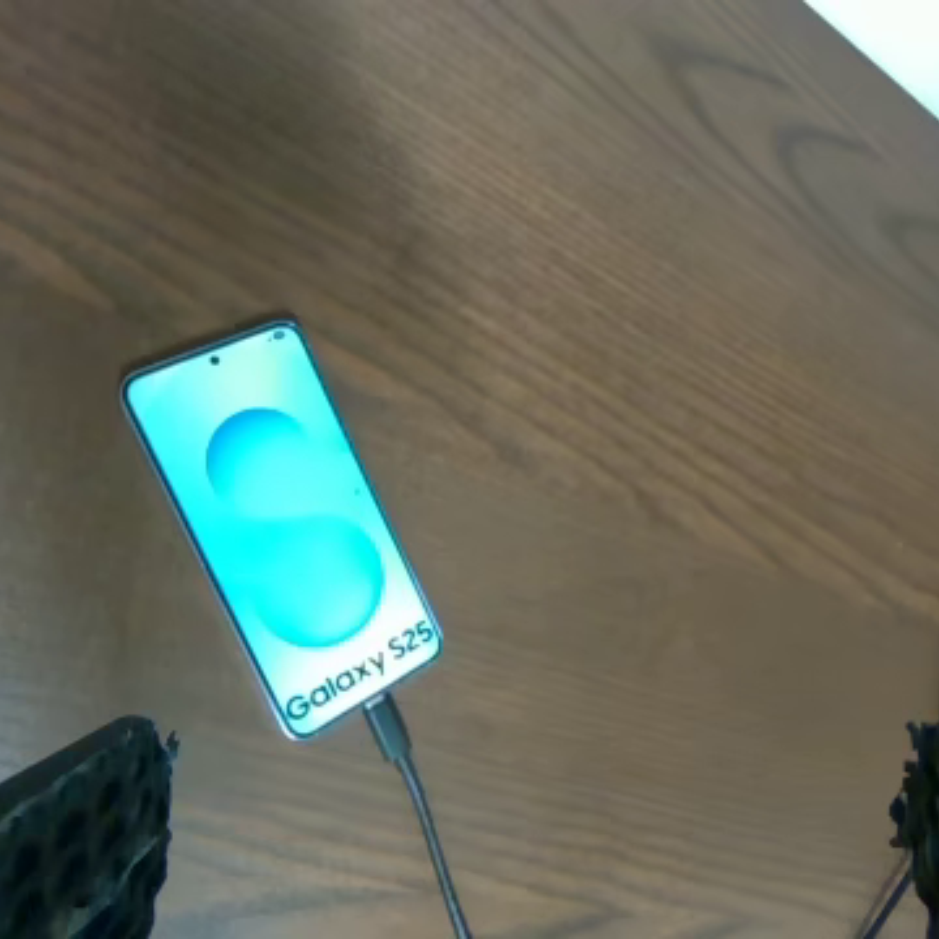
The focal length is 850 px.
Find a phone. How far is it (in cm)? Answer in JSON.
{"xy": [233, 416], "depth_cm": 30.9}
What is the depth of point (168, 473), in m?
0.297
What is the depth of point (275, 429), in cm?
31.6
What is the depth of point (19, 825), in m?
0.073
